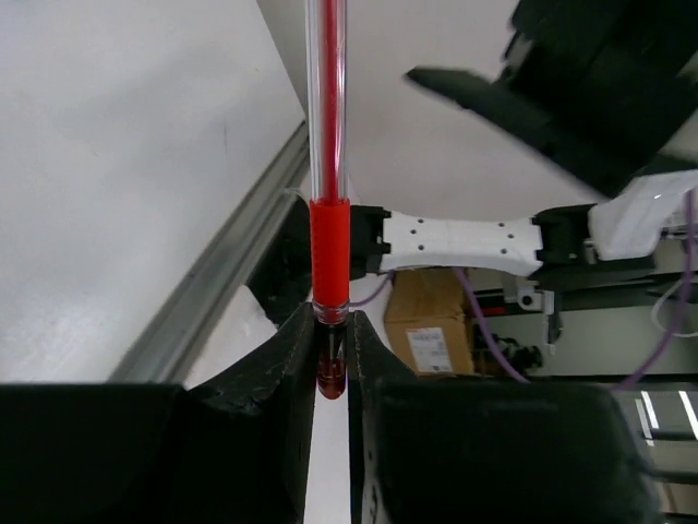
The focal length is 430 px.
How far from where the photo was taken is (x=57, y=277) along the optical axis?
0.313 metres

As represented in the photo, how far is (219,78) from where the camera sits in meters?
0.519

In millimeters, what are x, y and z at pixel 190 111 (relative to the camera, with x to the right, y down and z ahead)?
(-174, -168, 466)

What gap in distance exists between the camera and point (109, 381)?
34.2 cm

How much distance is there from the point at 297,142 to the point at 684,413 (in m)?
3.245

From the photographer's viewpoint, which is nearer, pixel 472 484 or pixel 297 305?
pixel 472 484

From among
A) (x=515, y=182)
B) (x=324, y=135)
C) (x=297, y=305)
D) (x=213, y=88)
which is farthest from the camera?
(x=515, y=182)

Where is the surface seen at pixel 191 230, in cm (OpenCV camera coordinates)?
(-16.4, -3.6, 44.5)

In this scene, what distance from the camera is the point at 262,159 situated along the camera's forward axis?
586mm

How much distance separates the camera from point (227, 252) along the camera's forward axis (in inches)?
19.56

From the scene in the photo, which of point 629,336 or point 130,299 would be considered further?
point 629,336

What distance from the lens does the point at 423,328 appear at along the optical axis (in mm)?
888

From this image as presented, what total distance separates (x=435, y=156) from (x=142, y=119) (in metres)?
0.513

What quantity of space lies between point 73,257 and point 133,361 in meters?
0.100

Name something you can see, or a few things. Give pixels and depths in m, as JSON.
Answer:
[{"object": "red pen", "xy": [328, 235], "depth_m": 0.112}]

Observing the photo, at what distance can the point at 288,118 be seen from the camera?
665 mm

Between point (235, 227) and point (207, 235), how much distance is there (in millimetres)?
53

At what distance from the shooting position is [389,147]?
78.2 centimetres
